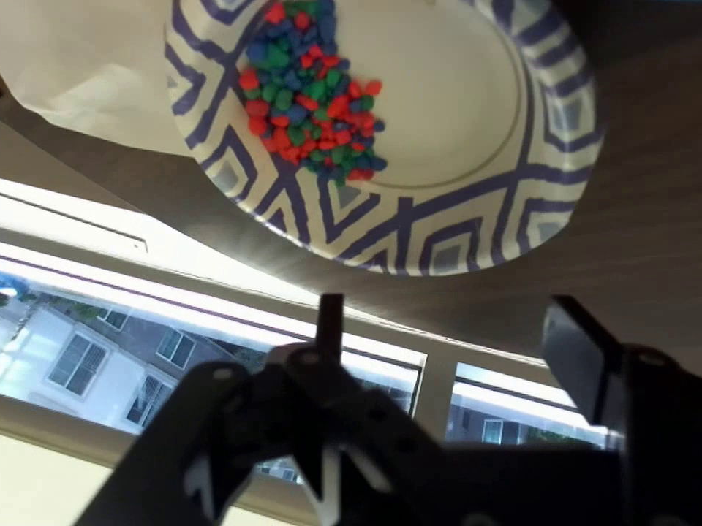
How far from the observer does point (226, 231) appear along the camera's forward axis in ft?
1.070

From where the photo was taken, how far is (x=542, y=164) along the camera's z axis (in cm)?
18.6

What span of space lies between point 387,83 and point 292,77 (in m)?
0.037

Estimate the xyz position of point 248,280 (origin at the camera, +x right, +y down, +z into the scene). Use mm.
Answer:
(-147, 25, 766)

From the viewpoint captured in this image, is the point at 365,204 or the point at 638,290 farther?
the point at 638,290

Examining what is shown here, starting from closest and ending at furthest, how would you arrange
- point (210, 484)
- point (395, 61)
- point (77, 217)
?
point (210, 484) → point (395, 61) → point (77, 217)

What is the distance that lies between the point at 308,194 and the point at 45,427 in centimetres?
55.2

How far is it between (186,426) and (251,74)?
0.146 meters

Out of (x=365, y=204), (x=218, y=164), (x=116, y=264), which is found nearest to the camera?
(x=218, y=164)

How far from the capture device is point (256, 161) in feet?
0.749

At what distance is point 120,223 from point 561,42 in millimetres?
718

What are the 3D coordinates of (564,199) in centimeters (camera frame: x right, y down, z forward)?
(7.1, -2.1, 18.1)

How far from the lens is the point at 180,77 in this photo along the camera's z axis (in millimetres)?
187

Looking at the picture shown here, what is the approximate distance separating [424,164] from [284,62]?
0.242 feet

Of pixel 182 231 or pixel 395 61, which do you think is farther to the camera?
pixel 182 231

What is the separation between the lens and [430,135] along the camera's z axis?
0.727 ft

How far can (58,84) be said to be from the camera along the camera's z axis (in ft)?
0.771

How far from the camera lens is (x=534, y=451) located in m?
0.094

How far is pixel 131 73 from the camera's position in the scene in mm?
223

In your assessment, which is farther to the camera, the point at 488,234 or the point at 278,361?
the point at 488,234

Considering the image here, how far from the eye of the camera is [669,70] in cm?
17.5

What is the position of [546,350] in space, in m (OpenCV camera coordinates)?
(0.061, 0.027, 0.167)

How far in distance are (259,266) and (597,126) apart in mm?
238
